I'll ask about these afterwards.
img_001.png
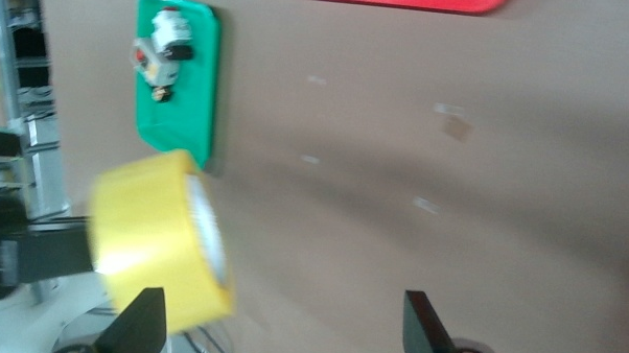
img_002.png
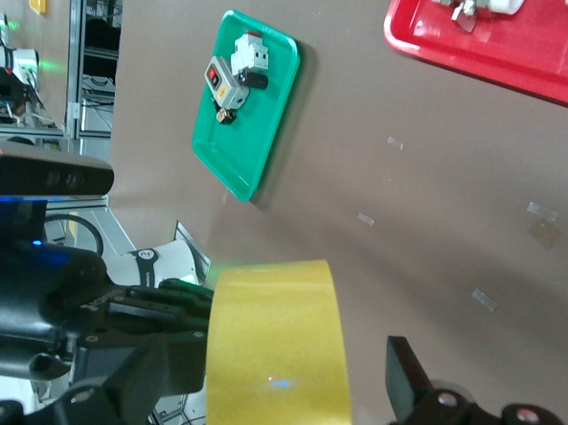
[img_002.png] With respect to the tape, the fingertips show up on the left side of the frame.
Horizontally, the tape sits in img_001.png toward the left.
